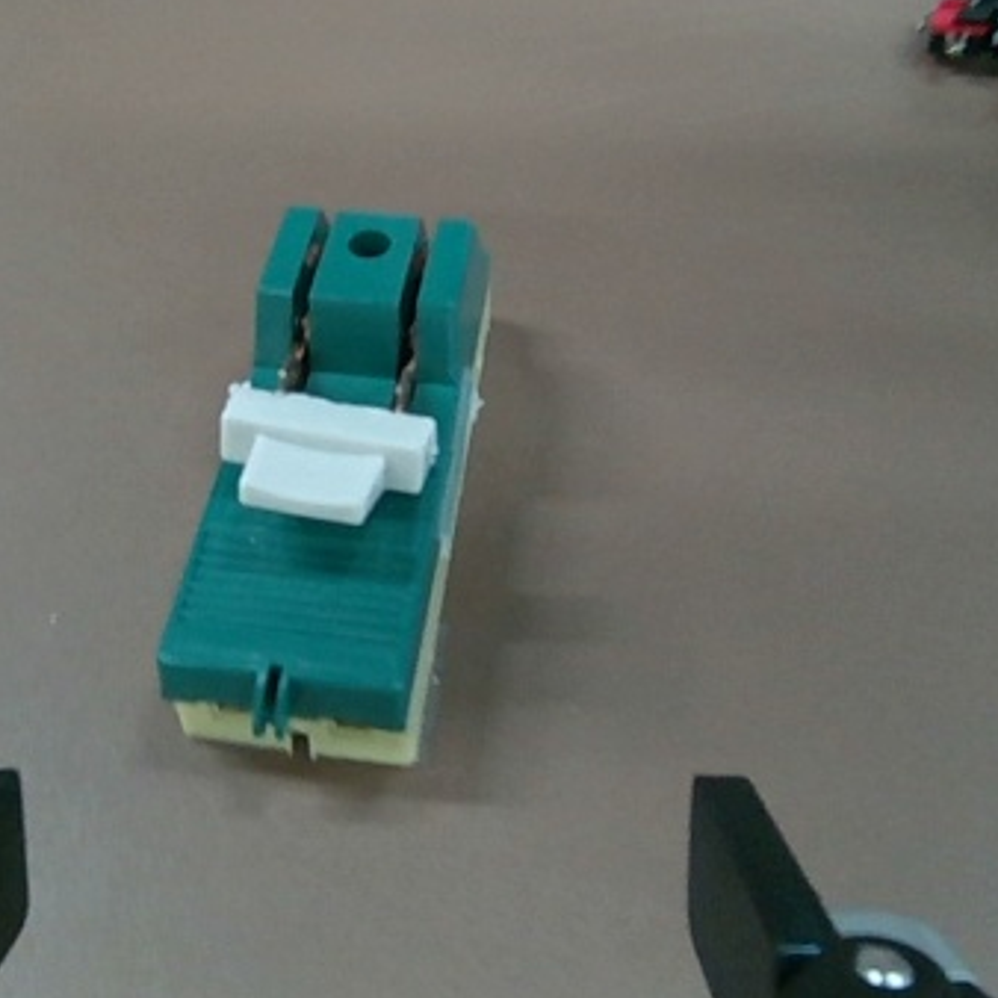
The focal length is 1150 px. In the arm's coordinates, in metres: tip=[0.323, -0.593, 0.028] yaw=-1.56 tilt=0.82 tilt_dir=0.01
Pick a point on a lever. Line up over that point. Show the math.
Lever: pixel (335, 450)
Where the gripper would land: (371, 919)
Gap right in the picture ≈ -0.004 m
Gap up in the picture ≈ 0.065 m
Picture right, in the arm's axes = (cos(yaw), sin(yaw)) = (cos(-1.56), sin(-1.56)) = (0.011, -1.000)
Picture up, in the arm's axes = (-sin(yaw), cos(yaw)) = (1.000, 0.011)
Move = gap right × picture right + gap up × picture up = -0.004 × (0.011, -1.000) + 0.065 × (1.000, 0.011) = (0.065, 0.005) m
Goal = tip + move = (0.323, -0.593) + (0.065, 0.005) = (0.388, -0.588) m
Distance to move = √(0.065² + 0.005²) = 0.065 m
Already lined up (within 0.02 m)? 0.065 ≥ 0.02, so no
